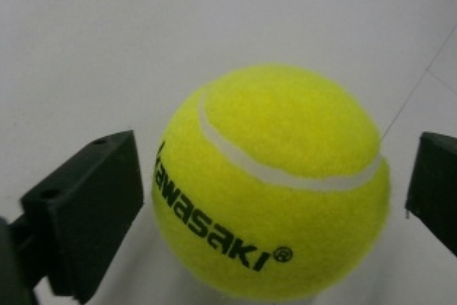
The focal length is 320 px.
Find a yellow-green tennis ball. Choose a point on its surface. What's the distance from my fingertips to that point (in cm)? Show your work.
Where the fingertips would meet: pixel (269, 161), depth ~ 10.8 cm
Yellow-green tennis ball: pixel (272, 175), depth ~ 6.3 cm
Forward = object depth - fingertip depth = 6.3 - 10.8 = -4.5 cm
Right of the fingertips ~ -0.1 cm
Down from the fingertips ~ 0.5 cm
Total distance = sqrt(forward**2 + right**2 + down**2) = sqrt((-4.5)**2 + (-0.1)**2 + 0.5**2) = 4.5 cm
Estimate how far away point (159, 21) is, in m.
0.136
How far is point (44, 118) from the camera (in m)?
0.119
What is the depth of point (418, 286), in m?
0.132
